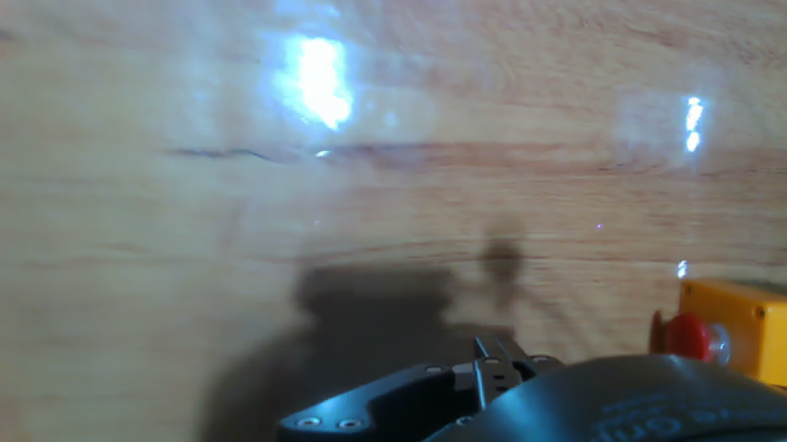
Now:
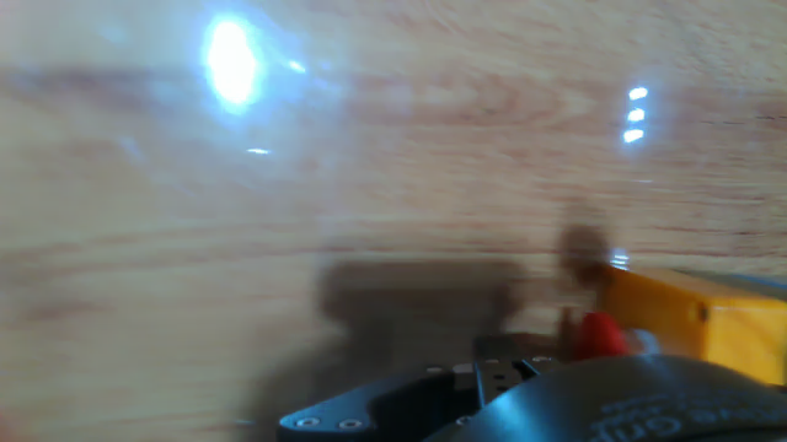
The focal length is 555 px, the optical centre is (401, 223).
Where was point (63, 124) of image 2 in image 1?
[355, 177]
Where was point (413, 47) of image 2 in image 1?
[571, 124]
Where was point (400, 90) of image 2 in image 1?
[561, 152]
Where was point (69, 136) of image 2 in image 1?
[358, 184]
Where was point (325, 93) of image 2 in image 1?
[513, 155]
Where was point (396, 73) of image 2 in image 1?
[559, 141]
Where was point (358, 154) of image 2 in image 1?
[532, 194]
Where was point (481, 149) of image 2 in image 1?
[612, 190]
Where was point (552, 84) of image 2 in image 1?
[661, 146]
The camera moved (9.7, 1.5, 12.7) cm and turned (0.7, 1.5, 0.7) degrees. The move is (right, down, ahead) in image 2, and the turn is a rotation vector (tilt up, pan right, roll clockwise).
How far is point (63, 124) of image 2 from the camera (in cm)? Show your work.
In image 1: (355, 177)
Lens distortion: small
Without the rotation = (355, 177) rotated by (-0.7, -1.5, -0.7) degrees = (340, 184)
Shift in x = 340 - 63 = 277 px
Pixels from centre = 340 - 401 = -61 px
Depth = (focal length * move right - pixels from centre * move ahead) / shift = (555 * 9.7 - (-61) * 12.7) / 277 = (5383.5 - (-774.7)) / 277 = 6158.2 / 277 = 22.2 cm
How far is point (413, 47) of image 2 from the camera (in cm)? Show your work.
In image 1: (571, 124)
Lens distortion: small
Without the rotation = (571, 124) rotated by (-0.7, -1.5, -0.7) degrees = (554, 130)
Shift in x = 554 - 413 = 141 px
Pixels from centre = 554 - 401 = 153 px
Depth = (focal length * move right - pixels from centre * move ahead) / shift = (555 * 9.7 - 153 * 12.7) / 141 = (5383.5 - 1943.1) / 141 = 3440.4 / 141 = 24.4 cm
